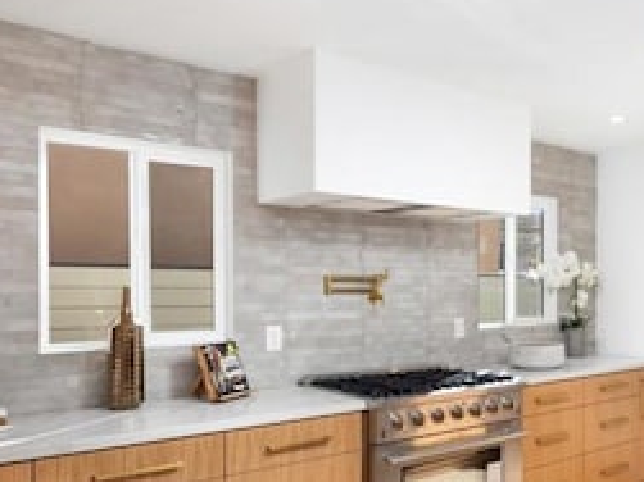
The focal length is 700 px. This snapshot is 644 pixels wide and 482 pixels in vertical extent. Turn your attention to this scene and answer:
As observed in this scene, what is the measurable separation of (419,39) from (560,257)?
2.13m

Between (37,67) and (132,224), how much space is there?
2.18 ft

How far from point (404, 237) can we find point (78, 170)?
1.56 meters

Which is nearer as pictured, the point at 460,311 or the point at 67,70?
the point at 67,70

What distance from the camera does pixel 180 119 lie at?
3.37 meters

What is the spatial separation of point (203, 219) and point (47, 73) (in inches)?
31.5

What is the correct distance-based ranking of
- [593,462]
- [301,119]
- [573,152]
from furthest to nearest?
[573,152] > [593,462] > [301,119]

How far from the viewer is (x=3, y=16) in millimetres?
3018

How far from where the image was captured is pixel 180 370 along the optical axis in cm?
325

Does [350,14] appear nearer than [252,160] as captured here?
Yes

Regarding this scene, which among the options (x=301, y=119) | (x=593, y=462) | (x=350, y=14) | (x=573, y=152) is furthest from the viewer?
(x=573, y=152)

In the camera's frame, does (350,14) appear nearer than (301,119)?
Yes

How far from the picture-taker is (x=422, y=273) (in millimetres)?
3936

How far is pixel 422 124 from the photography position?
3.31m

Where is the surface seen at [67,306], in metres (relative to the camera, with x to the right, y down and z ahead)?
(-0.95, 0.28, 3.13)

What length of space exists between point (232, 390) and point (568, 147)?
9.31ft

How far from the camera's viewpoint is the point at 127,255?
3.28m

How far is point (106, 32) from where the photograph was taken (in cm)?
308

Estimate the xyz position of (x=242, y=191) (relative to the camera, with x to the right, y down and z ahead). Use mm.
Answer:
(-321, -216, 3452)

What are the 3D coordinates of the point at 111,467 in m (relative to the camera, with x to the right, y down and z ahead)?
(-0.65, 0.75, 2.48)

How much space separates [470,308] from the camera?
13.5 ft

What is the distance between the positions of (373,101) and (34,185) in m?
1.34

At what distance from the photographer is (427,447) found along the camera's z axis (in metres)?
3.00
